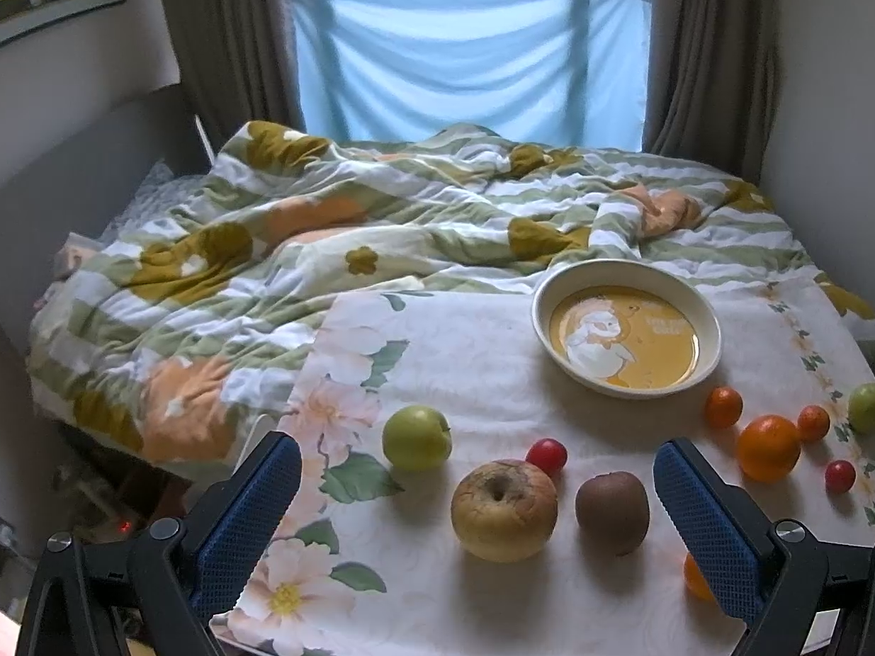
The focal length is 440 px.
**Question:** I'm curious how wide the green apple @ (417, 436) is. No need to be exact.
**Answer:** 52 millimeters.

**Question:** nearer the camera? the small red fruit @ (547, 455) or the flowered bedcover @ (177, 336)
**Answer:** The small red fruit.

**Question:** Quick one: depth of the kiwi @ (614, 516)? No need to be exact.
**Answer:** 266 millimeters.

